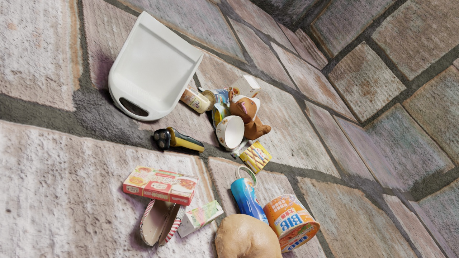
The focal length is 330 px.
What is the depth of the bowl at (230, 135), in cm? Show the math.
Edges: (230, 115), (230, 150)
True span ≈ 12.0 cm
Span in pixels = 150 - 115 = 35 px
Distance from the camera = focal length · true span / span in pixels = 330 · 12.0 / 35 = 113.1 cm
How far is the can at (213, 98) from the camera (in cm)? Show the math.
Edges: (201, 93), (228, 93)
True span ≈ 9.9 cm
Span in pixels = 228 - 201 = 27 px
Distance from the camera = focal length · true span / span in pixels = 330 · 9.9 / 27 = 121.0 cm
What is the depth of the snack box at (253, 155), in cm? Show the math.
Edges: (247, 147), (264, 166)
True span ≈ 9.1 cm
Span in pixels = √((264 - 247)² + (166 - 147)²) = 25 px
Distance from the camera = focal length · true span / span in pixels = 330 · 9.1 / 25 = 120.1 cm
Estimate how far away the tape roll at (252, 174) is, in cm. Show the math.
Edges: (236, 169), (256, 182)
True span ≈ 7.8 cm
Span in pixels = √((256 - 236)² + (182 - 169)²) = 24 px
Distance from the camera = focal length · true span / span in pixels = 330 · 7.8 / 24 = 107.2 cm
